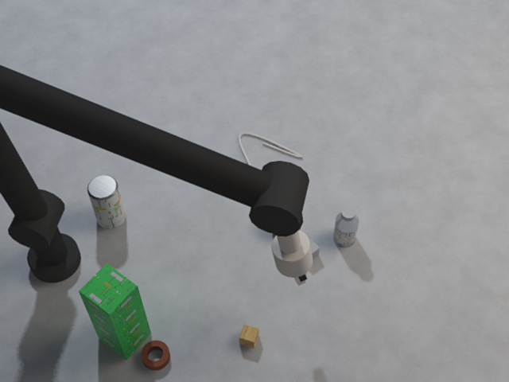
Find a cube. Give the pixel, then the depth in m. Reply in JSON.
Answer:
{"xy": [249, 336], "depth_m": 1.528}

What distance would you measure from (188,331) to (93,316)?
0.698ft

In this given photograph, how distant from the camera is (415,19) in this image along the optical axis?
6.862 ft

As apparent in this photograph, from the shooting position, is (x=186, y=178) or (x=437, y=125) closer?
(x=186, y=178)

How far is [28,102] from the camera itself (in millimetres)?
1171

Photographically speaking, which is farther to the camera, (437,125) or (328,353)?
(437,125)

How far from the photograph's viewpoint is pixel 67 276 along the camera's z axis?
1631mm

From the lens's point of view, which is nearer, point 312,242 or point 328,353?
point 328,353

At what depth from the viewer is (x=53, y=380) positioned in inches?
59.56

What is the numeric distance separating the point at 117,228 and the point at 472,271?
0.785 metres

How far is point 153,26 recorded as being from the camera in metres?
2.085

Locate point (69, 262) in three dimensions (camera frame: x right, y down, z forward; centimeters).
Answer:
(-39.4, 15.2, 162.5)

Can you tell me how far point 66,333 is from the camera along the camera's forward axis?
1.569 m

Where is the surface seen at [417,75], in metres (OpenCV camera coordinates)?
(0.420, -0.299, 1.973)

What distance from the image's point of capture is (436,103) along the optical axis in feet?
6.287

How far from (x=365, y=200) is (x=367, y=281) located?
21.0cm

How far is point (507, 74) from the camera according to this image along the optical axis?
1.971 m

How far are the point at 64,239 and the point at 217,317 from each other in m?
0.378
